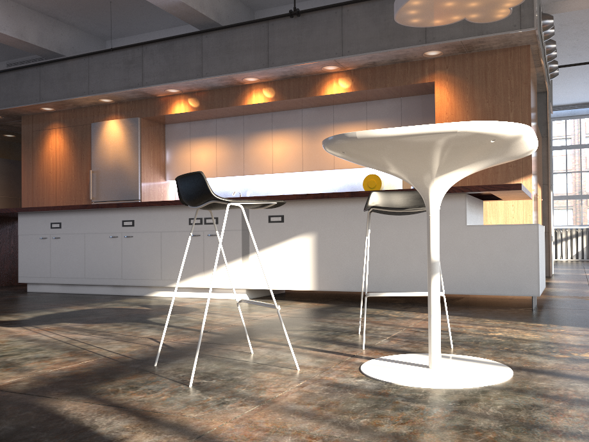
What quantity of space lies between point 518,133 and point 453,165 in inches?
11.3

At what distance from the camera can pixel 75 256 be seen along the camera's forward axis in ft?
20.8

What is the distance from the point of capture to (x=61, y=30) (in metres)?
9.04

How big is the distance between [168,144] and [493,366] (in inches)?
300

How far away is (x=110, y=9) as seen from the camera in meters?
8.56

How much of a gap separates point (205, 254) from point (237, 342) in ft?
8.40

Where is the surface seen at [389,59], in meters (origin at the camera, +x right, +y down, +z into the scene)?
(1.15, -1.93, 6.80)

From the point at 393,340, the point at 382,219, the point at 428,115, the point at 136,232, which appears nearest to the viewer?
the point at 393,340

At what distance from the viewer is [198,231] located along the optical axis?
562cm

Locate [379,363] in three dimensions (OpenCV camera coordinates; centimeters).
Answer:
(37, 62, 245)

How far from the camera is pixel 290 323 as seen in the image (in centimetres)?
379

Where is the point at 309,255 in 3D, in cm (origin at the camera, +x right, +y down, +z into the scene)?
(13, 30, 506)

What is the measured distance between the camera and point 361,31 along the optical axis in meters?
6.63

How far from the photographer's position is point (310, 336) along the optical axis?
127 inches

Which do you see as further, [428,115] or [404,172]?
[428,115]

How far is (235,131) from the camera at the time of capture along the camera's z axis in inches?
339

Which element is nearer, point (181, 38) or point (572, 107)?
point (181, 38)

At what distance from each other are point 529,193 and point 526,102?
1.81m

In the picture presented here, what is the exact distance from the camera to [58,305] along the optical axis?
516cm

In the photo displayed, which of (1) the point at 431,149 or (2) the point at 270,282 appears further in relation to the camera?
(2) the point at 270,282

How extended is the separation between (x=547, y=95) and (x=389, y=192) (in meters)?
6.10

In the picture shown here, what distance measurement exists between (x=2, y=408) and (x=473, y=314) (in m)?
3.13

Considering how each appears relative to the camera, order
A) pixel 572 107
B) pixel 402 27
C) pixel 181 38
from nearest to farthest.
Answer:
pixel 402 27 < pixel 181 38 < pixel 572 107
